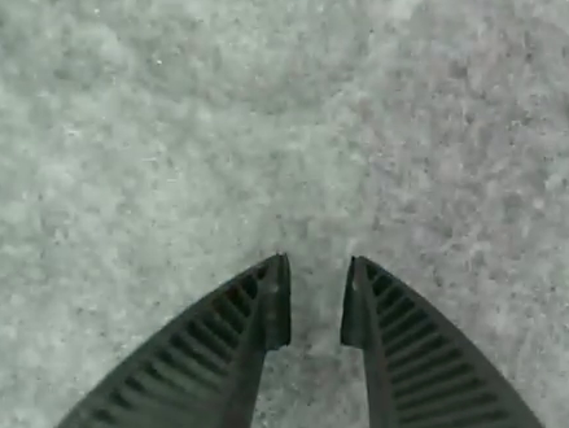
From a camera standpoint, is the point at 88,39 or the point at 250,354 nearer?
the point at 250,354

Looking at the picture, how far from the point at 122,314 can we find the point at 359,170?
0.063 metres

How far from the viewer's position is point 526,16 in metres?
0.140

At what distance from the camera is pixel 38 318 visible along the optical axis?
0.136m

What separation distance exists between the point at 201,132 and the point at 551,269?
0.298ft

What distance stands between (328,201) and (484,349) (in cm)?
5.2

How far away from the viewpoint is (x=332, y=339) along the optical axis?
0.138 m

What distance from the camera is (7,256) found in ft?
0.447

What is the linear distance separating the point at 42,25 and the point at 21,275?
5.7 cm

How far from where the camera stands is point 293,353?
0.452 feet

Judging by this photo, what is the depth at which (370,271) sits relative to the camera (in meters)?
0.127

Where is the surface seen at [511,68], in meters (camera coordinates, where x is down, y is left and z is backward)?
(-0.036, -0.056, -0.140)

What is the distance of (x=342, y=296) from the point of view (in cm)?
13.8

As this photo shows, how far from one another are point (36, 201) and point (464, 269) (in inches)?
3.93

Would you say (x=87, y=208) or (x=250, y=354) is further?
(x=87, y=208)

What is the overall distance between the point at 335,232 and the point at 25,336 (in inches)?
2.83

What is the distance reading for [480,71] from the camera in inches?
5.50

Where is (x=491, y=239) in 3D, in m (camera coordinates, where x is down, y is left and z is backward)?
(0.006, -0.050, -0.139)

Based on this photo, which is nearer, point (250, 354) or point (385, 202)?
point (250, 354)

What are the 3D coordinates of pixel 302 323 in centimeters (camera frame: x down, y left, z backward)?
(2.6, -0.4, -13.8)

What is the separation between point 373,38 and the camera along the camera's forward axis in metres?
0.139
